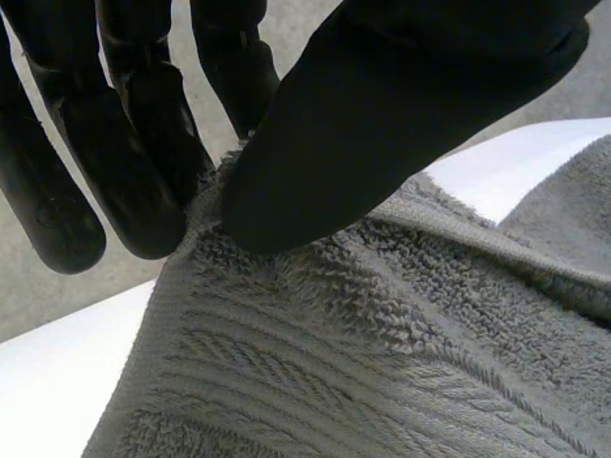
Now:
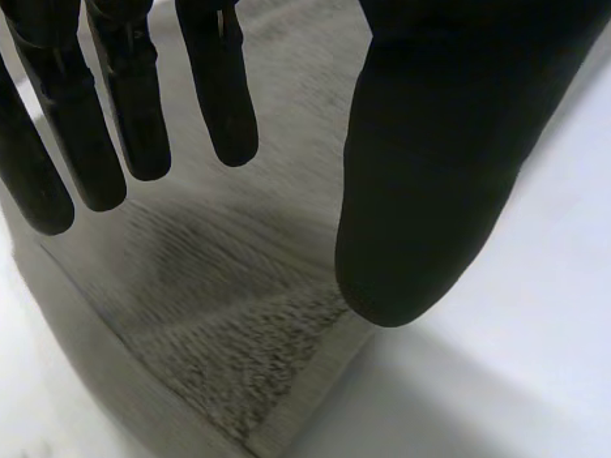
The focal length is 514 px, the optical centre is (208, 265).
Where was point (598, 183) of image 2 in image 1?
out of view
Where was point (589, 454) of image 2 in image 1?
out of view
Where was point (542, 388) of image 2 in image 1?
out of view
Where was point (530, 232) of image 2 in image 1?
out of view
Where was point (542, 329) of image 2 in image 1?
out of view
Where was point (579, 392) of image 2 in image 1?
out of view
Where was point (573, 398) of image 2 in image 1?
out of view
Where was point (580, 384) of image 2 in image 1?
out of view
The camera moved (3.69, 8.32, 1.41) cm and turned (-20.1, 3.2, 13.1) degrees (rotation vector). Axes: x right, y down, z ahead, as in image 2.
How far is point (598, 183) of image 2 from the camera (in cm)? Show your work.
In image 1: out of view, so can't triangulate
Depth by eye ≈ 22.0 cm
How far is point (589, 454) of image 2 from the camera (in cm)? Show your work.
In image 1: out of view, so can't triangulate
Depth by eye ≈ 15.6 cm
